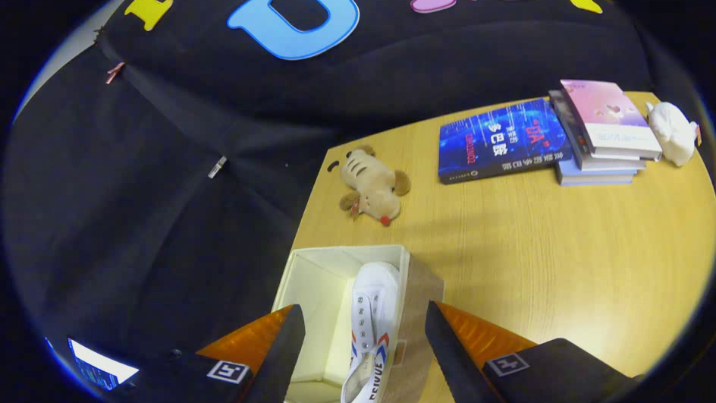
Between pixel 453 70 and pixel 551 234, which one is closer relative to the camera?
pixel 551 234

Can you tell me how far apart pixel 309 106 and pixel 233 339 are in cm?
81.0

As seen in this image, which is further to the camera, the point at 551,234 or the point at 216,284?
the point at 216,284

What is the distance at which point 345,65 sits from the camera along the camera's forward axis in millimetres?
604

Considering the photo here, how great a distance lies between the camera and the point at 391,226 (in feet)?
1.654

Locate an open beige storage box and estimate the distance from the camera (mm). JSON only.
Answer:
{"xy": [420, 300], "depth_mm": 267}

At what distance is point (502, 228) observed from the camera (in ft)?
1.196

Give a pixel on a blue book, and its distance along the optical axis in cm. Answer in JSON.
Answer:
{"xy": [504, 141], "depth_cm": 40.1}

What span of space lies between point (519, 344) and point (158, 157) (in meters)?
1.080

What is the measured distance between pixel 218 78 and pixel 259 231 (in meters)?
0.697

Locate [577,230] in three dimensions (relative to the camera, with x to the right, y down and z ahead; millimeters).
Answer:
(346, 48, 276)

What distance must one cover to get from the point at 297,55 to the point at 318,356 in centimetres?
82.7

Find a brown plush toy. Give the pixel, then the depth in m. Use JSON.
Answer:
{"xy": [372, 187], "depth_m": 0.519}

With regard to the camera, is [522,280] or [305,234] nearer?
[522,280]

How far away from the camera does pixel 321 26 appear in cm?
48.6

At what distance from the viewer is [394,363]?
7.86 inches

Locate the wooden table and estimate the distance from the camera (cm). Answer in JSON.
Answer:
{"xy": [554, 254], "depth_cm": 28.2}

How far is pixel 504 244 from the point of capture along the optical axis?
13.68 inches

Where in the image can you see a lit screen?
[100,367]

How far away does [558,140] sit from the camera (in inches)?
12.28

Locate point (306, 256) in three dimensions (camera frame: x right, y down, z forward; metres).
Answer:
(-0.078, 0.095, 0.363)

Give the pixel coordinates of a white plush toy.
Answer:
(673, 131)

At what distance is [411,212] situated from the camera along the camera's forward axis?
1.637ft
